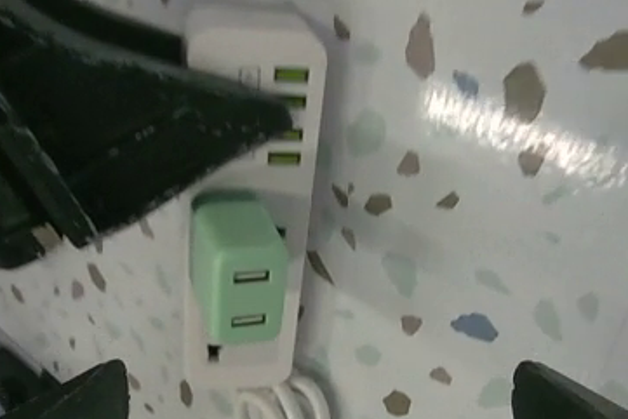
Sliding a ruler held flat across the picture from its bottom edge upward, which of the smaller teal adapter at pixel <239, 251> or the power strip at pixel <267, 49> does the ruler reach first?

the smaller teal adapter

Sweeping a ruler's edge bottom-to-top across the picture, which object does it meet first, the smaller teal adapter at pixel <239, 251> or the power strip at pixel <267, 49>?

the smaller teal adapter

